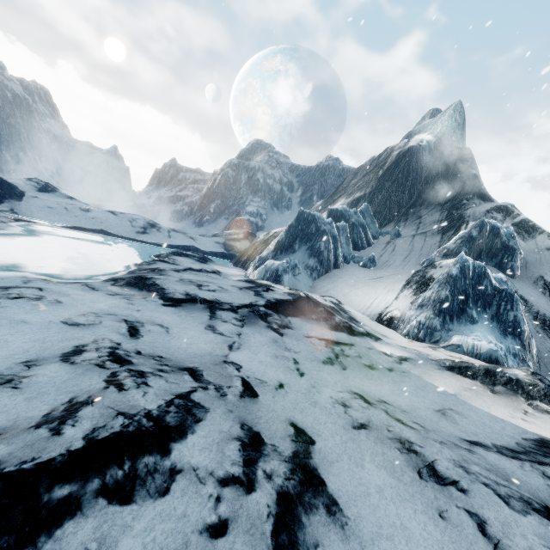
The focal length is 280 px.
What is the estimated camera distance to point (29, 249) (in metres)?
16.3

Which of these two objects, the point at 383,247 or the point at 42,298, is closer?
the point at 42,298

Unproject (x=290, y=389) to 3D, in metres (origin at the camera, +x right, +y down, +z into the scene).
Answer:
(0.35, 2.70, 6.47)

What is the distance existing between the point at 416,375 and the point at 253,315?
20.3ft

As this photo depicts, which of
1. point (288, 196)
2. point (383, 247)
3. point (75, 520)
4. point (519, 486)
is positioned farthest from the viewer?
point (288, 196)

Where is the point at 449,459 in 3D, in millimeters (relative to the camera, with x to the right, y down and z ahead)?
(3341, 3522, 5254)

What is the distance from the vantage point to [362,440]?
5414mm

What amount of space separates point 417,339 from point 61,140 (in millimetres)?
104311

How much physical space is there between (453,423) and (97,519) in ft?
25.3

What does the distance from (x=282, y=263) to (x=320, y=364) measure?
1472 centimetres

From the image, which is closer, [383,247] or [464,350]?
[464,350]

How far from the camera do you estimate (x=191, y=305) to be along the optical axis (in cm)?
1052

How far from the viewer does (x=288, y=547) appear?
9.87 ft

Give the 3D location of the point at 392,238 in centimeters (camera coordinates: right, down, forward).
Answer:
(1412, -440, 3309)

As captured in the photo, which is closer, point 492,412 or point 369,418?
point 369,418

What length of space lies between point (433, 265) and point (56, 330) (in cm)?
2383

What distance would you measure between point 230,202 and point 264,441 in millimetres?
66641

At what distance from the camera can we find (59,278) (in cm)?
1202

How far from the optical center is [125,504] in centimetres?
286

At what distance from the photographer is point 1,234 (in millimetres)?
17797

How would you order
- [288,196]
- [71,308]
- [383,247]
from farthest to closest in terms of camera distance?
[288,196] → [383,247] → [71,308]

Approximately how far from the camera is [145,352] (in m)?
6.20

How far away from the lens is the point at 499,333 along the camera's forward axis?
15.7m
